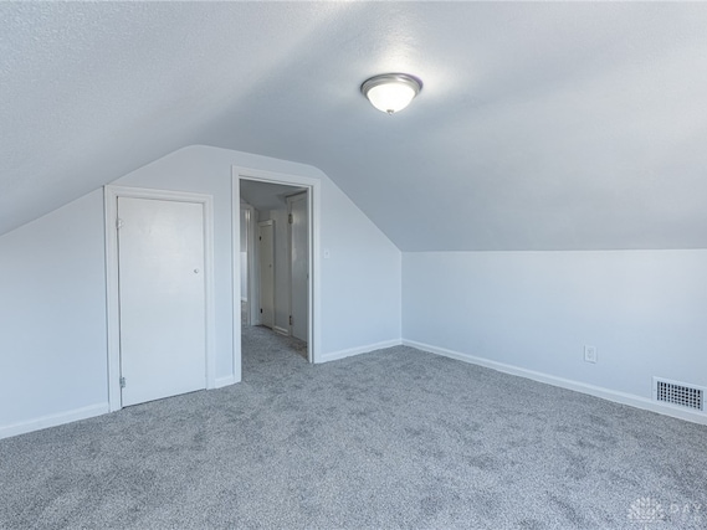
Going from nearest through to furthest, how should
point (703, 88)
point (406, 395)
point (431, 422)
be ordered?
point (703, 88)
point (431, 422)
point (406, 395)

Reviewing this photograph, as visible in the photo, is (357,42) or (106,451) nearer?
(357,42)

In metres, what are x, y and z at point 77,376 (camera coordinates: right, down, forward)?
(-1.96, 0.80, 2.79)

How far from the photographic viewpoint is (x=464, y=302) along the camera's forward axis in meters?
4.05

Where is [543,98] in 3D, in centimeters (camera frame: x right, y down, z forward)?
(100, -87, 195)

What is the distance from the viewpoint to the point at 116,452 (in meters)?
2.31

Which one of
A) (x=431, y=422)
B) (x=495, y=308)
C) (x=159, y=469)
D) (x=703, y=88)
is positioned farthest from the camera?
(x=495, y=308)

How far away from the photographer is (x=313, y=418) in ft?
8.90

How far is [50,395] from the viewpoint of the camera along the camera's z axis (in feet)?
8.81

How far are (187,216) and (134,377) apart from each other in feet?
4.41

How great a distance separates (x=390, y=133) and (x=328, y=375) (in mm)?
2273

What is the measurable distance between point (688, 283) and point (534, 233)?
43.0 inches

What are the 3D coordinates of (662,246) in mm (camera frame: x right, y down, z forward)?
(2219, -134, 2634)

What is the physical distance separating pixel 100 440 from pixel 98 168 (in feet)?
5.54

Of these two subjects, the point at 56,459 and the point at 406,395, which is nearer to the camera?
the point at 56,459

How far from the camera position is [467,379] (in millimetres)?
3469

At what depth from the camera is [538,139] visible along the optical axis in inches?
90.2

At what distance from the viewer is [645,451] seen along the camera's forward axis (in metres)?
2.15

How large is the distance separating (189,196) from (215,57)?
2.14 metres

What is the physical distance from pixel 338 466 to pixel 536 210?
2345 millimetres

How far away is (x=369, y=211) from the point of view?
4.27m

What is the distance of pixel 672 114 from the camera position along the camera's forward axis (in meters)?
1.79
